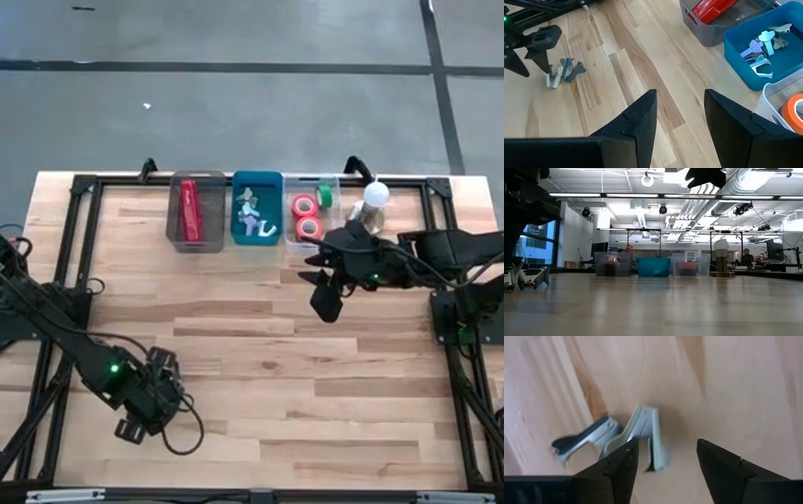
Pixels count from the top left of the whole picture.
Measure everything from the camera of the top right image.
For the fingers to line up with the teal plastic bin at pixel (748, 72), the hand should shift 14.0 cm right.
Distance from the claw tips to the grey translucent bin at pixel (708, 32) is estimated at 30.3 cm.
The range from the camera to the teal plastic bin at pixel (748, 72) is 33.8 cm.
